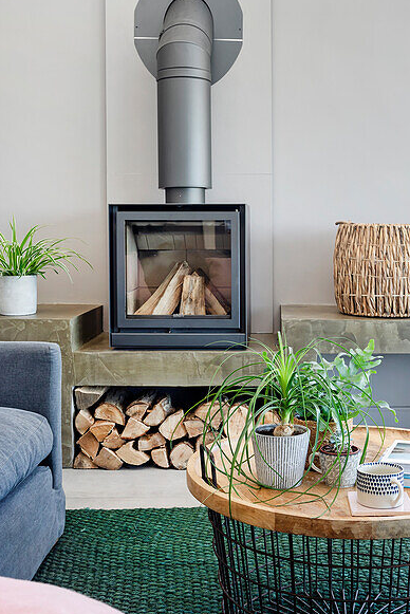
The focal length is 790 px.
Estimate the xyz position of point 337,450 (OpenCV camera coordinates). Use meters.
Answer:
(0.30, 0.33, 1.79)

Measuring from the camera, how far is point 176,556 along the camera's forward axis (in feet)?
8.17

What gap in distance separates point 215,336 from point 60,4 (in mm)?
1889

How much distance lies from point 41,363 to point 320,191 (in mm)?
1956

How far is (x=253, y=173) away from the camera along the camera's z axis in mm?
3951

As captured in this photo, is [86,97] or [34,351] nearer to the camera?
[34,351]

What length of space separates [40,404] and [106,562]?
1.70 ft

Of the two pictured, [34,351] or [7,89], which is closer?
[34,351]

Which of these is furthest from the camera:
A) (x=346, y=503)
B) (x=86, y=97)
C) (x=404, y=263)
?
(x=86, y=97)

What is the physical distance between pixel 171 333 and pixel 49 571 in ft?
4.36

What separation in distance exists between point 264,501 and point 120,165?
103 inches

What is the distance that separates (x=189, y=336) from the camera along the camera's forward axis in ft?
11.4

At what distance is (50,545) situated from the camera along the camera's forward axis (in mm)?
2495

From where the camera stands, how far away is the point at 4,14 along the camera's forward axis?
4040mm

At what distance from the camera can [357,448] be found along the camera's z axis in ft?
6.06

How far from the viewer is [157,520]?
282 cm

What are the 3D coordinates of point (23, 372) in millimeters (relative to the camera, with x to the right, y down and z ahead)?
(-557, 201, 2531)

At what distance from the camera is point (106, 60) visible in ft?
13.0

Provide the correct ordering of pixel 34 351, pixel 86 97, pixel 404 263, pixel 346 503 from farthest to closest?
1. pixel 86 97
2. pixel 404 263
3. pixel 34 351
4. pixel 346 503

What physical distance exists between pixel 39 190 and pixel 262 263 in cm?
119

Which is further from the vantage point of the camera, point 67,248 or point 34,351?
point 67,248

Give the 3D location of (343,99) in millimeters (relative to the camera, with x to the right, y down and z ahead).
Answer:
(700, -1045, 3918)

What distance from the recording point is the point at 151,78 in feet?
12.9
